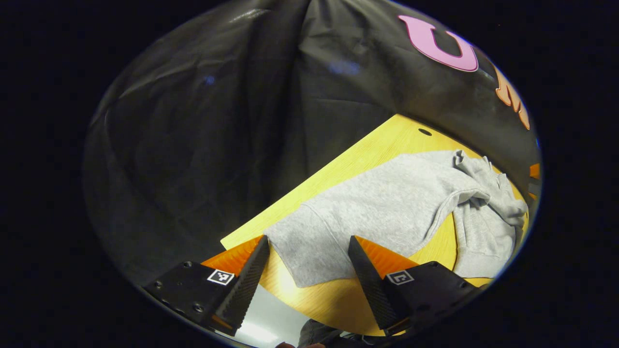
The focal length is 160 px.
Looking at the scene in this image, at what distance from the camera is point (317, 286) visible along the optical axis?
0.389 ft

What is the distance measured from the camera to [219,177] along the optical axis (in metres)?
0.419

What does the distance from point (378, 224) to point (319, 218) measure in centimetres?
7.2

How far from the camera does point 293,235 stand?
155mm

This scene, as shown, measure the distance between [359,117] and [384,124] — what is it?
0.183m

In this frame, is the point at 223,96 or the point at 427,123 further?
the point at 427,123

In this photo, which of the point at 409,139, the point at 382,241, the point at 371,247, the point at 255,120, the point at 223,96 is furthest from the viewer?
the point at 255,120

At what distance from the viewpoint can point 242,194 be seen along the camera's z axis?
0.544 meters

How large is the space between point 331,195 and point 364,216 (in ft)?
0.172

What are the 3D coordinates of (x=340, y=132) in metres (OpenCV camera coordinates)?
(0.147, -0.237, 0.673)

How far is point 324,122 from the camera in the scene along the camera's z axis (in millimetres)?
664

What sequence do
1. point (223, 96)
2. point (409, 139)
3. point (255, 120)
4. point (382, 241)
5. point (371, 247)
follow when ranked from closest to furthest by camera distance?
point (371, 247), point (382, 241), point (223, 96), point (409, 139), point (255, 120)

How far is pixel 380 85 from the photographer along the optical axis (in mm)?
465

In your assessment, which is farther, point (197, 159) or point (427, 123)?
point (427, 123)

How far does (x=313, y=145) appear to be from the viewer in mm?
780

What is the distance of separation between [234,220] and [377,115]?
0.766 meters

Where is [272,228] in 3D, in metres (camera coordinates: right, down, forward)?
(-0.040, 0.065, 0.160)

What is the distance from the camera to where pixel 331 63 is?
1.506 ft

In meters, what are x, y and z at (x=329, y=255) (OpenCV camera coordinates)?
(0.021, 0.090, 0.139)

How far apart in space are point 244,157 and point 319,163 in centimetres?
45.3

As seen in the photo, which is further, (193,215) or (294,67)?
(294,67)

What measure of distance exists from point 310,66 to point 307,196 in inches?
24.30

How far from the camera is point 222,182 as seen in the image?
1.430ft
